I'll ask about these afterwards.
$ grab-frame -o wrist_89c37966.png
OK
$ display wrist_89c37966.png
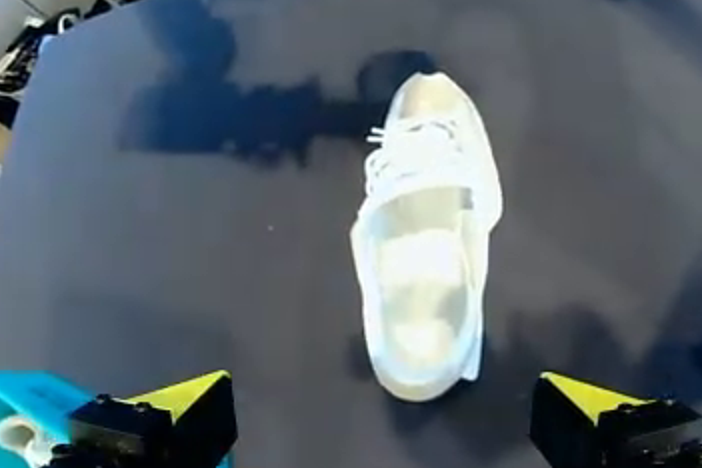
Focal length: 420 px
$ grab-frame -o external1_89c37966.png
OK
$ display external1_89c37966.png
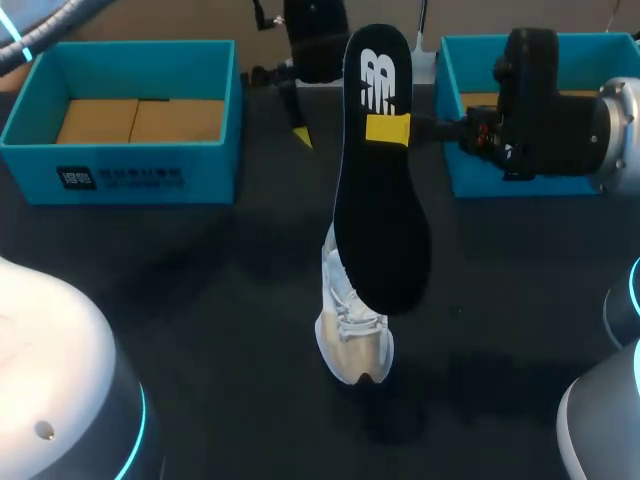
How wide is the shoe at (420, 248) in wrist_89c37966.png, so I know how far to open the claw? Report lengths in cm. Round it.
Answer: About 10 centimeters.
